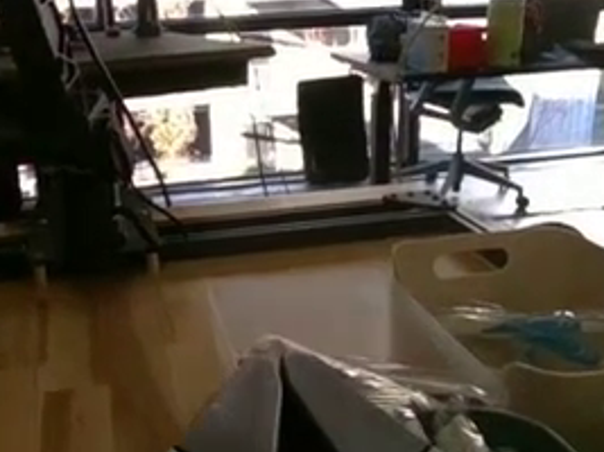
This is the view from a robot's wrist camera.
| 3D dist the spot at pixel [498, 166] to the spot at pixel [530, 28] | 1.34 m |
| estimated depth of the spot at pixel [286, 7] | 3.48 m |
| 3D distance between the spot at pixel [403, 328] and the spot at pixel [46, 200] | 0.39 m |
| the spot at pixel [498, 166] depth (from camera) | 3.80 m |
